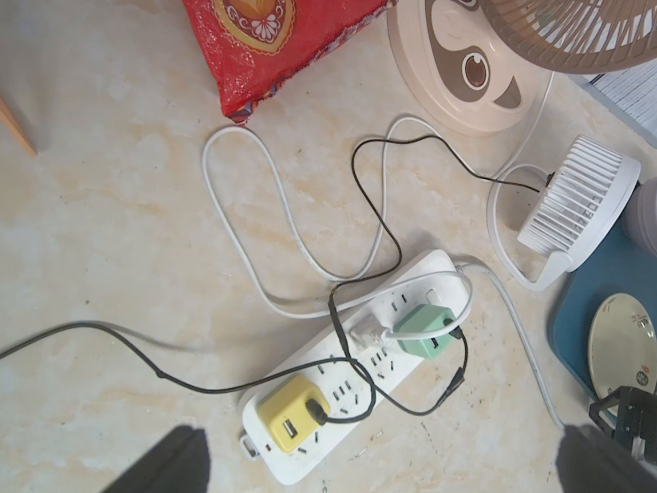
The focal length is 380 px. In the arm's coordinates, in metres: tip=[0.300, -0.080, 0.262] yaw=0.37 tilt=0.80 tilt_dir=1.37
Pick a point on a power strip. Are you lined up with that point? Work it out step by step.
Power strip: at (346, 371)
Spot straight below the gripper: (218, 325)
Error right in the picture ~ 0.101 m
Error up in the picture ~ -0.038 m
Picture right, in the arm's axes = (cos(yaw), sin(yaw)) = (cos(0.37), sin(0.37)) = (0.932, 0.362)
Picture up, in the arm's axes = (-sin(yaw), cos(yaw)) = (-0.362, 0.932)
Move = error right * picture right + error up * picture up = 0.101 * (0.932, 0.362) + (-0.038) * (-0.362, 0.932) = (0.108, 0.001) m
Target = tip + move = (0.300, -0.080) + (0.108, 0.001) = (0.408, -0.079) m
Distance to move = sqrt(0.108**2 + 0.001**2) = 0.108 m
Lined up (within 0.02 m)? 0.108 >= 0.02, so no
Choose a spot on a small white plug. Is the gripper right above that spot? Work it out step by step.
Small white plug: at (363, 330)
Spot straight below the gripper: (218, 325)
Error right in the picture ~ 0.117 m
Error up in the picture ~ -0.008 m
Picture right, in the arm's axes = (cos(yaw), sin(yaw)) = (cos(0.37), sin(0.37)) = (0.932, 0.362)
Picture up, in the arm's axes = (-sin(yaw), cos(yaw)) = (-0.362, 0.932)
Move = error right * picture right + error up * picture up = 0.117 * (0.932, 0.362) + (-0.008) * (-0.362, 0.932) = (0.112, 0.035) m
Target = tip + move = (0.300, -0.080) + (0.112, 0.035) = (0.412, -0.045) m
Distance to move = sqrt(0.112**2 + 0.035**2) = 0.117 m
Lined up (within 0.02 m)? 0.117 >= 0.02, so no
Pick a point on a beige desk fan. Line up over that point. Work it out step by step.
Beige desk fan: at (446, 20)
Spot straight below the gripper: (218, 325)
Error right in the picture ~ 0.221 m
Error up in the picture ~ 0.301 m
Picture right, in the arm's axes = (cos(yaw), sin(yaw)) = (cos(0.37), sin(0.37)) = (0.932, 0.362)
Picture up, in the arm's axes = (-sin(yaw), cos(yaw)) = (-0.362, 0.932)
Move = error right * picture right + error up * picture up = 0.221 * (0.932, 0.362) + 0.301 * (-0.362, 0.932) = (0.097, 0.361) m
Target = tip + move = (0.300, -0.080) + (0.097, 0.361) = (0.397, 0.281) m
Distance to move = sqrt(0.097**2 + 0.361**2) = 0.374 m
Lined up before moving (within 0.02 m)? 0.374 >= 0.02, so no
